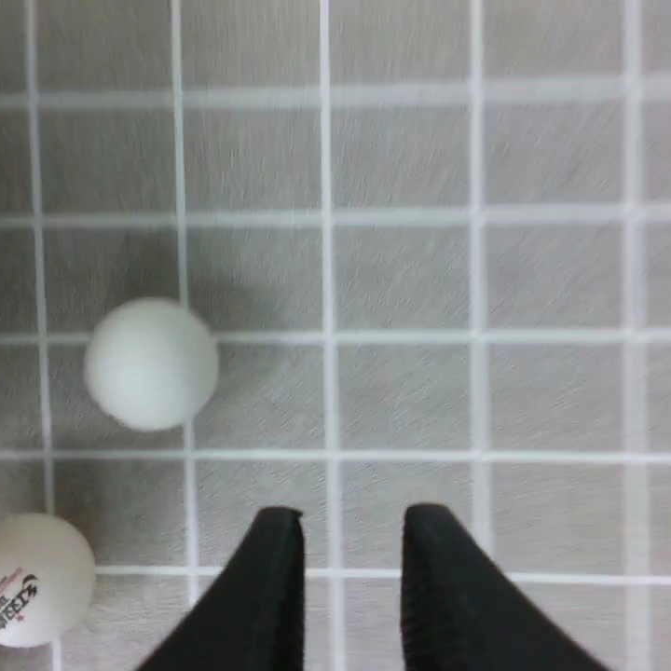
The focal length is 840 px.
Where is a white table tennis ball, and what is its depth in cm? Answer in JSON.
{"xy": [151, 362], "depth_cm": 24.7}
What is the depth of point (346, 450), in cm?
27.9
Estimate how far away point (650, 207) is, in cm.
26.8
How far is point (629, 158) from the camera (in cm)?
26.8
